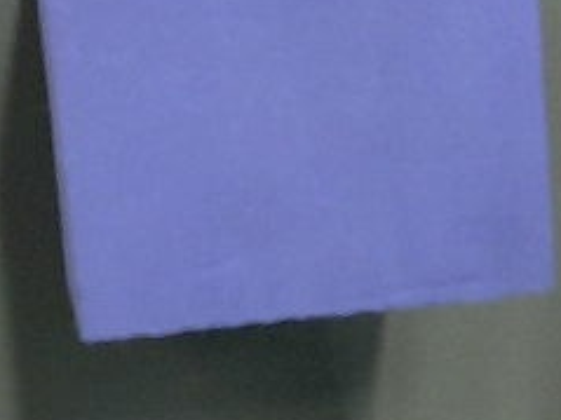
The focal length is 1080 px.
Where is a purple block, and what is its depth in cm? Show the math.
Position in the image: (292, 76)
Edge pixels: (48, 91), (540, 50)
Apparent size = sqrt((540 - 48)^2 + (91 - 50)^2) = 494 px
Real size ≈ 6.0 cm
Distance = focal length * real size / apparent size = 1080 * 6.0 / 494 = 13.1 cm
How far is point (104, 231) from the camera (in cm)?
12.8
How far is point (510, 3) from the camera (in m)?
0.130
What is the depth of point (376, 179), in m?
0.131
